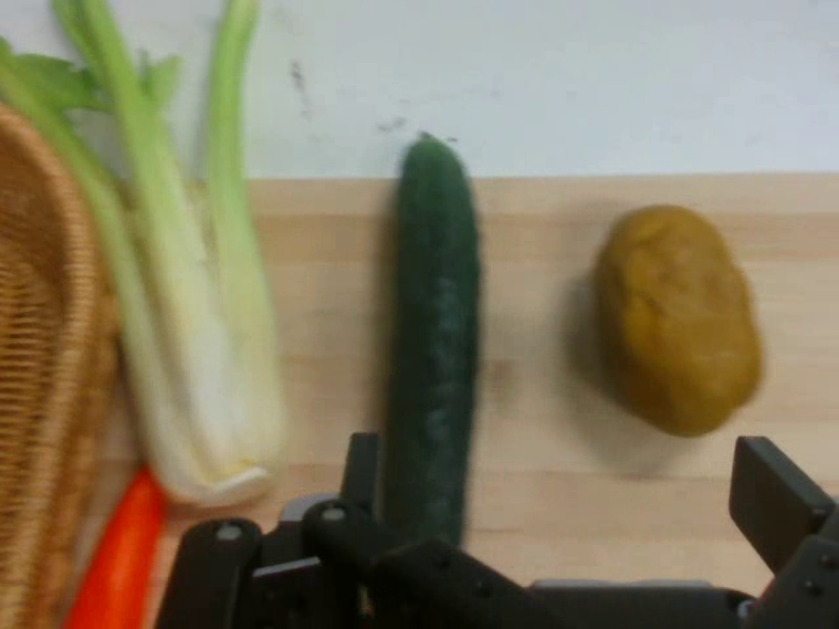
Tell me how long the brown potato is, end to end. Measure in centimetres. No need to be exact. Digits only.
9
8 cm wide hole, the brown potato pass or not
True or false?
true
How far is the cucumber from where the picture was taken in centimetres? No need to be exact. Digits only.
31
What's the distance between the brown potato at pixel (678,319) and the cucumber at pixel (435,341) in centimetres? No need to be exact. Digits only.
9
